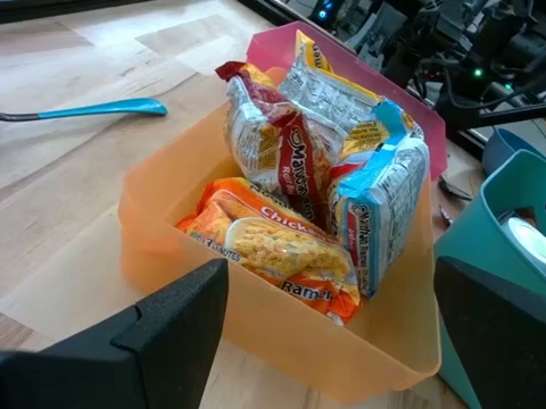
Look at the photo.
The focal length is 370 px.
Q: In the approach direction, what's the distance between the fingertips and the translucent orange plastic bin at (274, 331)? Roughly is fine.
A: 7 centimeters.
Q: Aligning with the translucent orange plastic bin at (274, 331). Lateral correction? Vertical correction? Roughly is fine.
A: 2 centimeters to the left, 7 centimeters down.
